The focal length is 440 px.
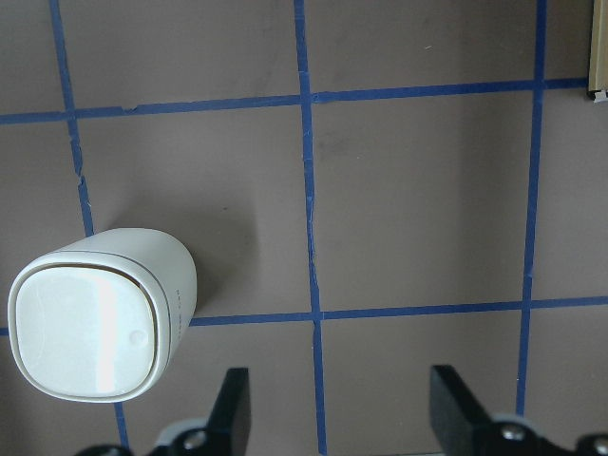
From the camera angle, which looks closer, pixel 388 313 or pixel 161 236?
pixel 161 236

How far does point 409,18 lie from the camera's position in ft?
1.410

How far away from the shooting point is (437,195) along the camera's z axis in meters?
0.469

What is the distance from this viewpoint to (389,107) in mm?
449

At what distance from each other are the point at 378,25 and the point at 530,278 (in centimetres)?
31.8

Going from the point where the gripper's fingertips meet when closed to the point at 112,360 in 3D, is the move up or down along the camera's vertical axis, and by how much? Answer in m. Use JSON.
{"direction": "down", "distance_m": 0.052}

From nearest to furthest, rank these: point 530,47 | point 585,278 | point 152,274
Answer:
point 152,274 < point 530,47 < point 585,278

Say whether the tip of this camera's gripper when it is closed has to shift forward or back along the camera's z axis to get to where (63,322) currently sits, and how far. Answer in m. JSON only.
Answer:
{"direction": "forward", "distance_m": 0.196}

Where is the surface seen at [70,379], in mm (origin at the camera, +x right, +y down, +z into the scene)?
(-200, 129, 365)

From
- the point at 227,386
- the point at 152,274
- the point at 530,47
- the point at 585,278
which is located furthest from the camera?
the point at 585,278

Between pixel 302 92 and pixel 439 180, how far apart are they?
0.170 m

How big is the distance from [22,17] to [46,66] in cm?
5.0

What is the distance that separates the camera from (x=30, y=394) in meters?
0.524

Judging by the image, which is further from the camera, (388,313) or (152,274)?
(388,313)

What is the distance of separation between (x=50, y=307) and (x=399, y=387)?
0.378 metres

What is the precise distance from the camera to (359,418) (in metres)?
0.529

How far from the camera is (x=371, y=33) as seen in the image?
1.421 feet

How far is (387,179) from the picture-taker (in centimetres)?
46.5

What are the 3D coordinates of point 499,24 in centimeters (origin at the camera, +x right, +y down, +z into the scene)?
(18.6, -19.8, 43.1)

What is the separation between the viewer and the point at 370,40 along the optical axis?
0.435 meters

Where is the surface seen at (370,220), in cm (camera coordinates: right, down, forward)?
(6.6, -0.5, 47.5)

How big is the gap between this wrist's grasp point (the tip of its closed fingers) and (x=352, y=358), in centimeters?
36.7

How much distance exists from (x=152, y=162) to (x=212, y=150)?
0.213ft

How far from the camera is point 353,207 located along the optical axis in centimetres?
47.2

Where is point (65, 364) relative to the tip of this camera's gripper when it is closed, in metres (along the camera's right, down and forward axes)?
(-0.214, 0.056, 0.203)

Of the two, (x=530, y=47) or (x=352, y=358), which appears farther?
(x=352, y=358)

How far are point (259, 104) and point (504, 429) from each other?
0.394 m
